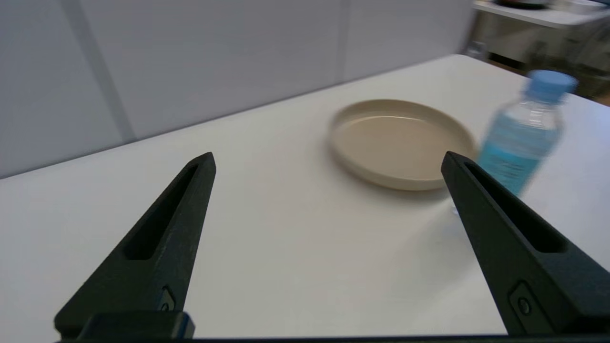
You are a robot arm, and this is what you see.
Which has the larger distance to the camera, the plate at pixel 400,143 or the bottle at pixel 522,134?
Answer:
The plate is farther.
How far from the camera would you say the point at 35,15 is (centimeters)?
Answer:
Around 34.5 cm.
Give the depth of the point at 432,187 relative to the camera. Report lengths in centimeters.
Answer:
About 38.4 cm.
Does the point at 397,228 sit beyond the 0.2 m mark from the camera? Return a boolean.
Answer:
true
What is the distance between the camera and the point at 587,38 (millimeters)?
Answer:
It's 1802 mm away.
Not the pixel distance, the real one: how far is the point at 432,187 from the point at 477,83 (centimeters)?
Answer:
approx 42.7 cm
